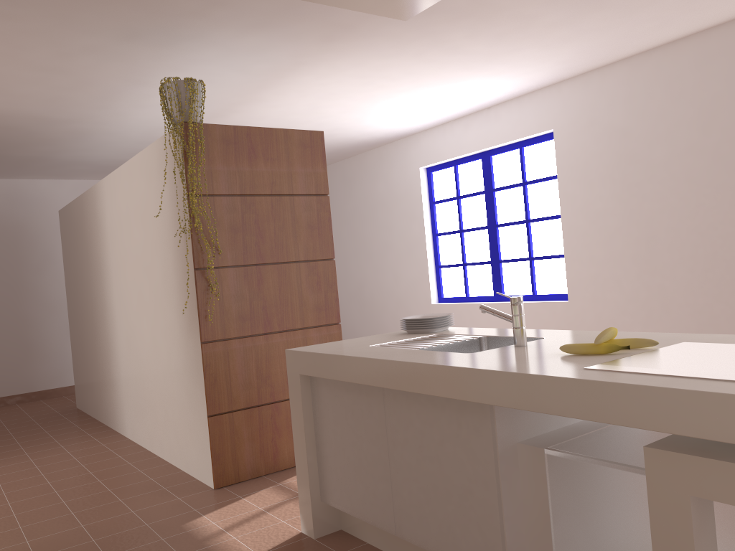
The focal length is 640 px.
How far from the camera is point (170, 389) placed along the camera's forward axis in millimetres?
3943

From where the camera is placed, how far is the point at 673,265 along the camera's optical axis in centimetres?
451

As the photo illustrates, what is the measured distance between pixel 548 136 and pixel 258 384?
11.0ft

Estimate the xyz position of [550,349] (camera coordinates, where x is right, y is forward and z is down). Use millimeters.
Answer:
(591, 2051, 239)

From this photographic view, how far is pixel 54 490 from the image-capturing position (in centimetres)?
370

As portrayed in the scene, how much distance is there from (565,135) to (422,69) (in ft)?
4.66

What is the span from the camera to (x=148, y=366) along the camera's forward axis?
4276 millimetres

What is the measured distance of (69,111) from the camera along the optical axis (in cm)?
476

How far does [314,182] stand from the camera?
3.90 meters

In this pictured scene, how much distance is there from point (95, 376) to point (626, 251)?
458 cm

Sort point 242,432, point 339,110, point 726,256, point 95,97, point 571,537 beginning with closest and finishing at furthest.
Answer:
point 571,537, point 242,432, point 726,256, point 95,97, point 339,110

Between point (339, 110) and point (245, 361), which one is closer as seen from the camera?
point (245, 361)

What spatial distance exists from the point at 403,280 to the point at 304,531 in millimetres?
4449

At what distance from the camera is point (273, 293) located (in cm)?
370

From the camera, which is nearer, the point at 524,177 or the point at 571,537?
the point at 571,537

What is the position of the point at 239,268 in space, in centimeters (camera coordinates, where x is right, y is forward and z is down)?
(-72, 359, -4)

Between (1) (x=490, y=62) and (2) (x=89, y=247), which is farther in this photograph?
(2) (x=89, y=247)

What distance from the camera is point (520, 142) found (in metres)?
5.67

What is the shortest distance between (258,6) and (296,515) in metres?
2.51

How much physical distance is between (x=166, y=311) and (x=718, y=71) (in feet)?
12.7

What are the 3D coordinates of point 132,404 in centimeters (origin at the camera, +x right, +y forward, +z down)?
(-173, 469, 95)

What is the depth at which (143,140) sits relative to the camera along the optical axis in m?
5.89

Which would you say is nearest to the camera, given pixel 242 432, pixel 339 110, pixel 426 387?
pixel 426 387
